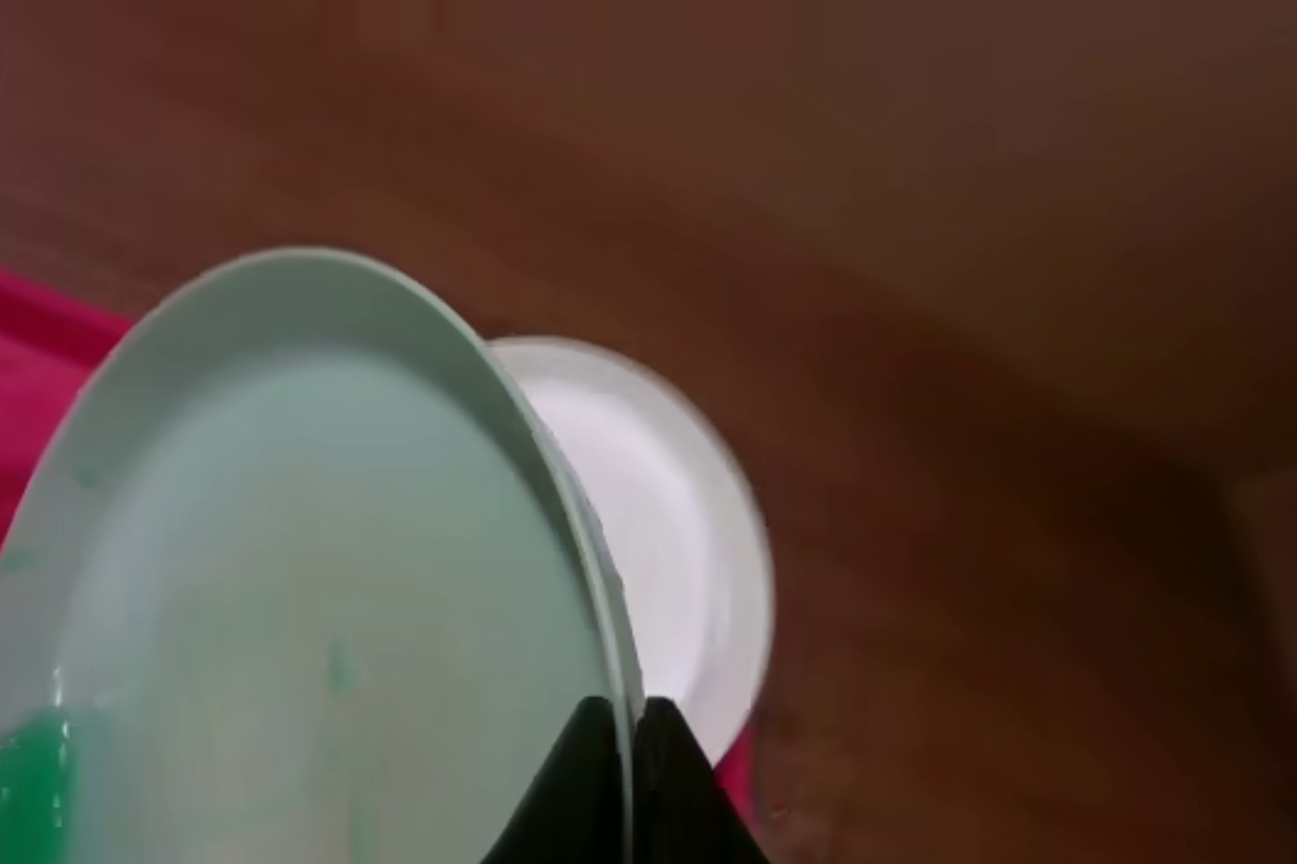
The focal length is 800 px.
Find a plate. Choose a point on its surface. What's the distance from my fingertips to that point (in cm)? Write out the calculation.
Where the fingertips would meet: pixel (623, 733), depth: about 9.5 cm
Plate: pixel (663, 481), depth: about 34.8 cm
Forward = object depth - fingertip depth = 34.8 - 9.5 = 25.3 cm
Right of the fingertips: about 1.7 cm
Down from the fingertips: about -1.7 cm
Straight-line distance = sqrt(forward^2 + right^2 + down^2) = sqrt(25.3^2 + 1.7^2 + (-1.7)^2) = 25.4 cm
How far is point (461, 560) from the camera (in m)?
0.12
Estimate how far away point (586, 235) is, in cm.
44.1
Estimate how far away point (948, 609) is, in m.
0.47
